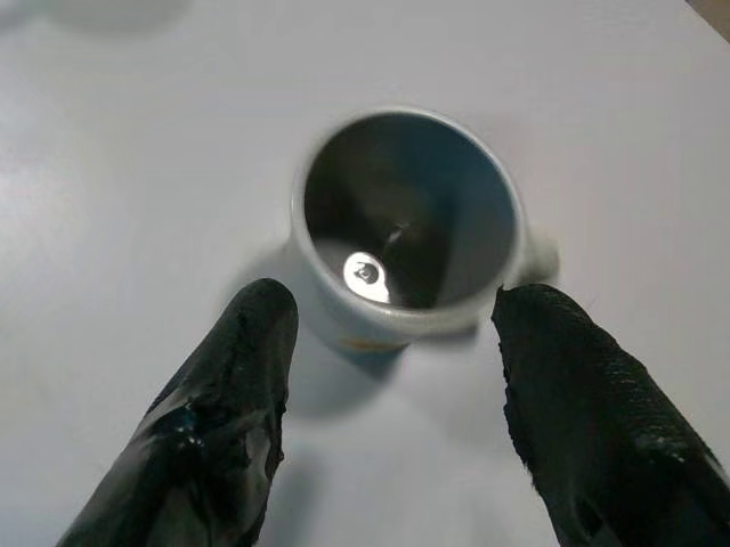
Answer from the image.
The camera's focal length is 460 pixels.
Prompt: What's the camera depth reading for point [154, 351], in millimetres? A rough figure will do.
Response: 190 millimeters.

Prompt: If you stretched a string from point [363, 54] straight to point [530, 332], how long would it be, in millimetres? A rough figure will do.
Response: 226 millimeters.

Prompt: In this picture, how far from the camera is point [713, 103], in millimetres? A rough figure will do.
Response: 318 millimeters.

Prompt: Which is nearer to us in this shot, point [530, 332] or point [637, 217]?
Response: Point [530, 332].

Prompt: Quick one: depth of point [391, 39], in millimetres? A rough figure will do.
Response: 271 millimeters.

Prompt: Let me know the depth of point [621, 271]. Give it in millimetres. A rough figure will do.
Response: 252 millimeters.

